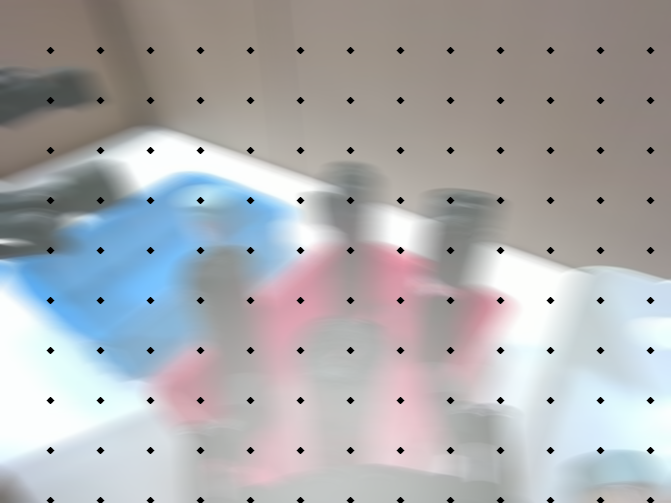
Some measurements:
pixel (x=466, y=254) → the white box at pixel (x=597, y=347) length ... 6.1 in
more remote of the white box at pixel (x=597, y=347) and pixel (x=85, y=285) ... pixel (x=85, y=285)
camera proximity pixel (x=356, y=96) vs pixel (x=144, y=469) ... pixel (x=144, y=469)
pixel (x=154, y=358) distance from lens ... 15.1 in
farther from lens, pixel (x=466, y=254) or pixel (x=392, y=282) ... pixel (x=392, y=282)
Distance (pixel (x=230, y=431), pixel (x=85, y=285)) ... 16.4 in
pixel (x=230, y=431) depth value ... 5.4 in
